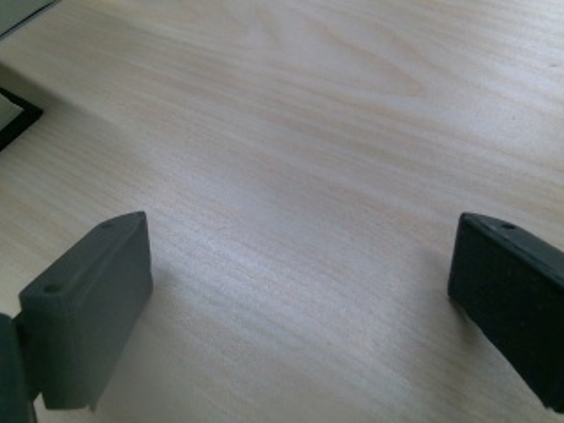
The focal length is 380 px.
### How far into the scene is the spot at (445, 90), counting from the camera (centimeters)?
Roughly 14.0 centimeters.

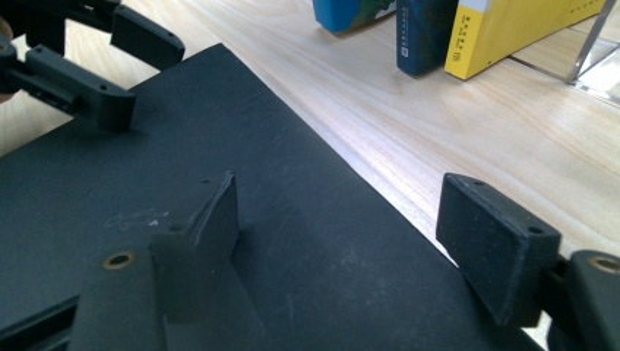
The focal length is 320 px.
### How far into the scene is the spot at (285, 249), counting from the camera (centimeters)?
Roughly 8.9 centimeters.

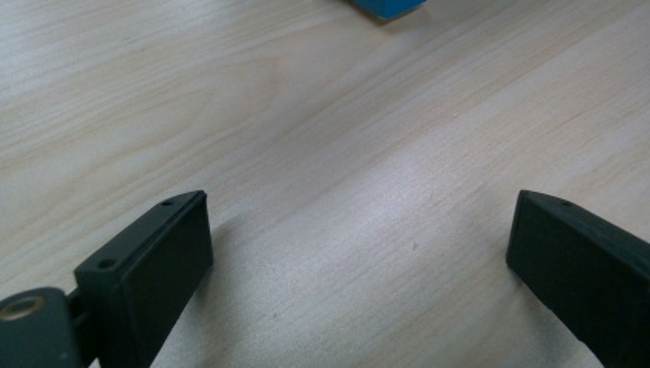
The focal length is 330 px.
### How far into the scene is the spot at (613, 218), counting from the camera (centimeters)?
Roughly 10.9 centimeters.

